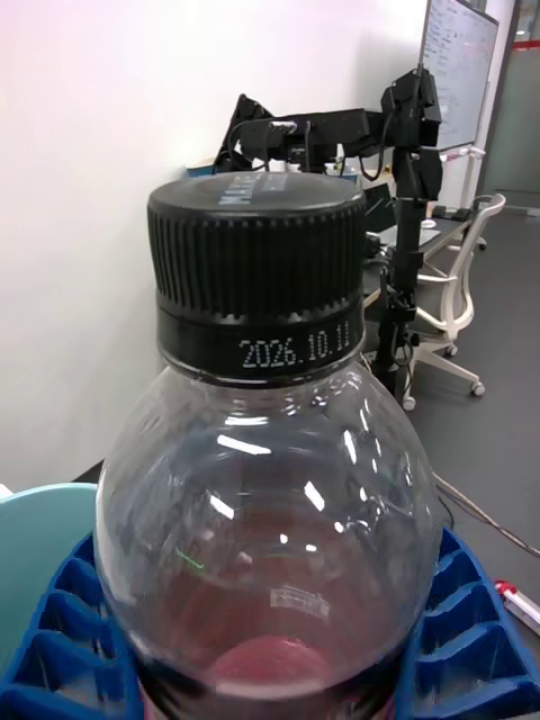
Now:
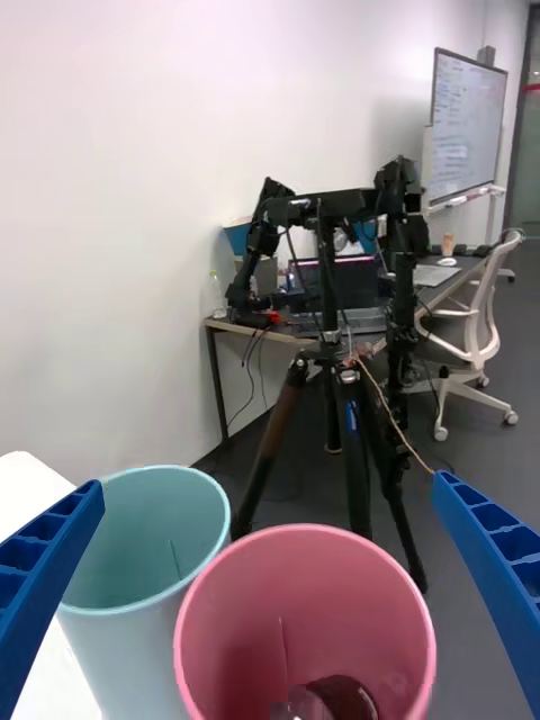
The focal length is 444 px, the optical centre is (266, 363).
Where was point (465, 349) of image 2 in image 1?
[440, 317]
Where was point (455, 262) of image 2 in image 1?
[434, 225]
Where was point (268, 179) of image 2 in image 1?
[242, 97]
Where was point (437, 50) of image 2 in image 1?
out of view
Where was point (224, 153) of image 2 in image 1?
[191, 80]
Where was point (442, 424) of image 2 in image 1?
[410, 394]
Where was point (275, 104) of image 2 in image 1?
[251, 26]
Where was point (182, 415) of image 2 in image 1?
[137, 377]
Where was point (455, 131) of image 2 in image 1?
[441, 81]
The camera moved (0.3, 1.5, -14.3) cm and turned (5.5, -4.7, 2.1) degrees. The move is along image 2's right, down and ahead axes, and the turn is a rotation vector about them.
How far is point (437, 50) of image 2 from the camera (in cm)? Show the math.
Same point in image 1: out of view, so can't triangulate
Depth by eye: about 264.8 cm
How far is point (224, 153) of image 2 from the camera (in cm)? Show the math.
Same point in image 1: (191, 80)
Lens distortion: too large to triangulate
Depth by eye: about 186.1 cm
